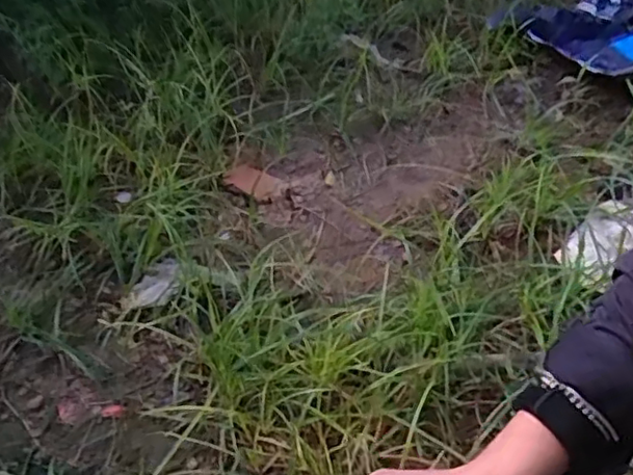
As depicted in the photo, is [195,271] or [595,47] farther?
[595,47]

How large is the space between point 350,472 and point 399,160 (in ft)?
1.642

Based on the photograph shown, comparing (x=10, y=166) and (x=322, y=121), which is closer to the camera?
(x=10, y=166)

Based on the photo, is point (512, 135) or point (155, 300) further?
point (512, 135)

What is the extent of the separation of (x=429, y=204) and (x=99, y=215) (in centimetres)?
41.9

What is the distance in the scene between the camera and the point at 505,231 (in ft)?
2.559

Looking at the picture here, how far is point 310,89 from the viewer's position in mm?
1068

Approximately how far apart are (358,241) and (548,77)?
1.551 feet

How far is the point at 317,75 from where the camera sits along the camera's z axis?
1079mm

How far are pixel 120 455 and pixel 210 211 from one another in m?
0.331

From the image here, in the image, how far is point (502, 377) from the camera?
1.949 feet

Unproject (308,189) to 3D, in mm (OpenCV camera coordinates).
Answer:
(-11, -65, 877)

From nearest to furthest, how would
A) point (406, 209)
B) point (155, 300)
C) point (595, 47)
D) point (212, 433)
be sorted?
1. point (212, 433)
2. point (155, 300)
3. point (406, 209)
4. point (595, 47)

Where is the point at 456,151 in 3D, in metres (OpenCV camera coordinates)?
(0.197, -0.121, 0.910)

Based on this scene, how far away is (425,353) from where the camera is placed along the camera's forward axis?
60.2 centimetres

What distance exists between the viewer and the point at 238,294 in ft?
2.353

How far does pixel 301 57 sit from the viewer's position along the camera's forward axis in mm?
1065

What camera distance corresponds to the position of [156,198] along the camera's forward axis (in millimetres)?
802

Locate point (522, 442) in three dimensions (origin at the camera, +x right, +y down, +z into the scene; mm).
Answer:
(126, 125, 396)

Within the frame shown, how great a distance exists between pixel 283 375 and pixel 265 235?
24.9 centimetres

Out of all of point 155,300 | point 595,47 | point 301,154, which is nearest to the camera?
point 155,300

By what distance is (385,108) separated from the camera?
3.203 feet

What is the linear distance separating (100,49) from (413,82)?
0.490 metres
